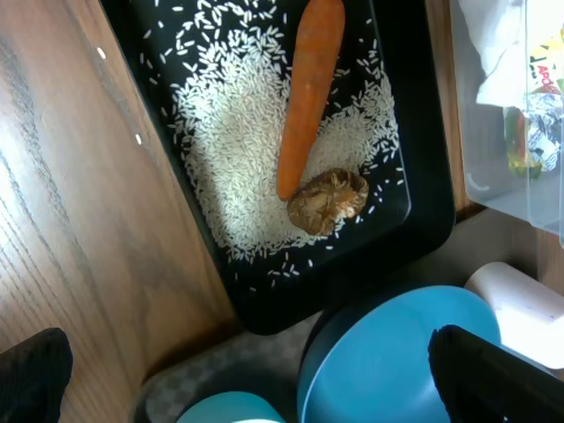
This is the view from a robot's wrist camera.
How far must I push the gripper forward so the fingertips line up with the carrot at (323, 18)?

19.1 cm

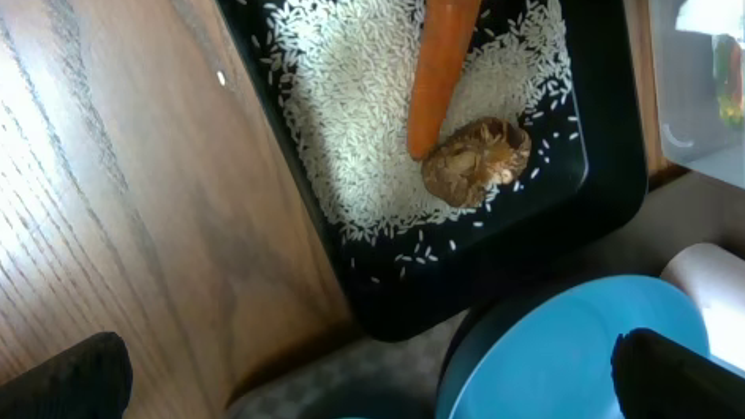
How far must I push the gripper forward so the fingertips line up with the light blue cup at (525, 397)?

19.4 cm

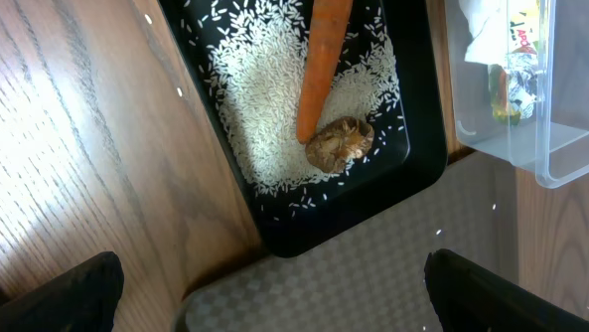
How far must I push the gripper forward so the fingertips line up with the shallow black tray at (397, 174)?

21.5 cm

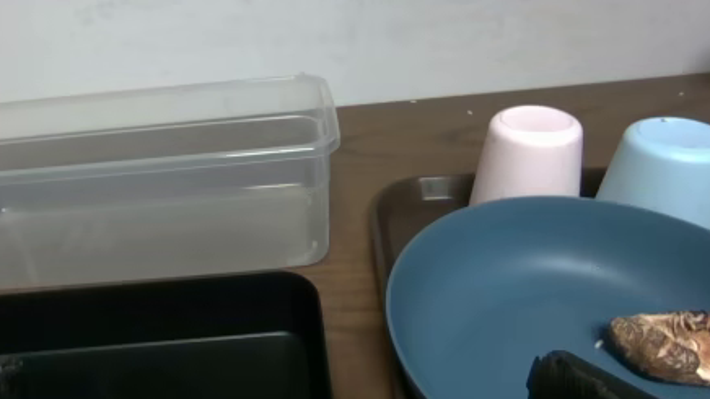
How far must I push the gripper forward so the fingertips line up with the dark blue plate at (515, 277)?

19.6 cm

